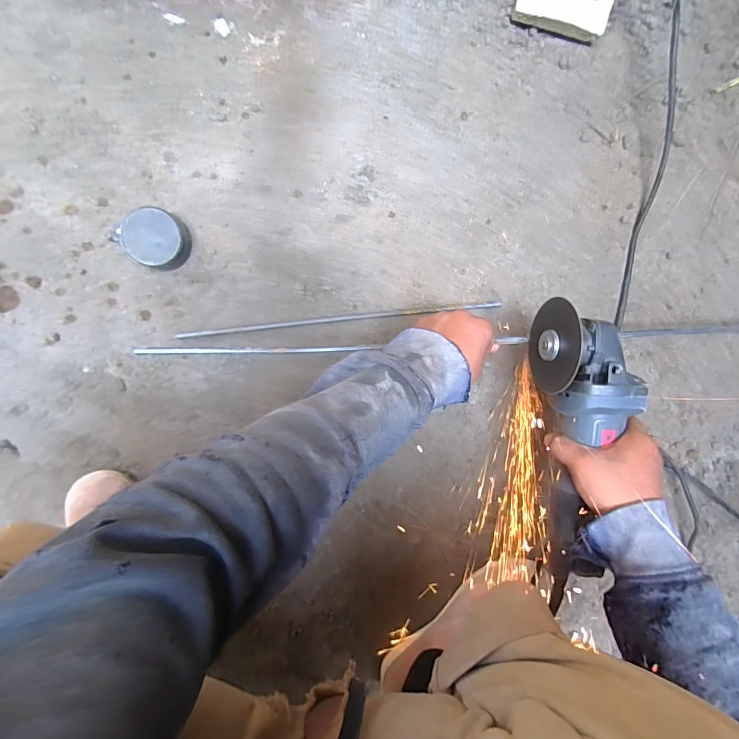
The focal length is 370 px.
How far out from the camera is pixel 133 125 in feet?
1.371

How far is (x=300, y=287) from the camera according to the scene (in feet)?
1.501

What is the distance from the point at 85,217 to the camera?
0.437 m

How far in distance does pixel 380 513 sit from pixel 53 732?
0.399 m

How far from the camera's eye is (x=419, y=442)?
0.497 m

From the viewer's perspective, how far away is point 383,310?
47.0cm

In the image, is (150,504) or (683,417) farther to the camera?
(683,417)

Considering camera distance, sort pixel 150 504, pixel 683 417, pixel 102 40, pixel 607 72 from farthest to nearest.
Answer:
pixel 683 417 → pixel 607 72 → pixel 102 40 → pixel 150 504

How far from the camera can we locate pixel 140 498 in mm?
205

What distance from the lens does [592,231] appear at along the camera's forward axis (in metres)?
0.477

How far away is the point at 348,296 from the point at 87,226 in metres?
0.315

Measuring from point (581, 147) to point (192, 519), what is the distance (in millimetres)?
565

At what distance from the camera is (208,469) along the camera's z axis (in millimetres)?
224

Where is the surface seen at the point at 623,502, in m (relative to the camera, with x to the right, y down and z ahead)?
(0.219, 0.114, 0.321)

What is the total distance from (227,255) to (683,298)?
0.590 m

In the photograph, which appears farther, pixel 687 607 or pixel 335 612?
pixel 335 612

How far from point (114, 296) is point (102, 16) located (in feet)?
0.966

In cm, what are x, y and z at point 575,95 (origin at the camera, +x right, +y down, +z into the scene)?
(25.0, -33.3, 45.4)

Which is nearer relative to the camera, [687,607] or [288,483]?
[288,483]

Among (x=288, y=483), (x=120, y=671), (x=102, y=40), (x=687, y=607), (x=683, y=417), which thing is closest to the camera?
(x=120, y=671)

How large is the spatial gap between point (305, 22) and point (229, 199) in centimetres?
21.0

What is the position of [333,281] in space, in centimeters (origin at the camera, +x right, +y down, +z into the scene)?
(-4.4, -10.8, 45.9)

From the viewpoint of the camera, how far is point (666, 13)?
1.444 feet
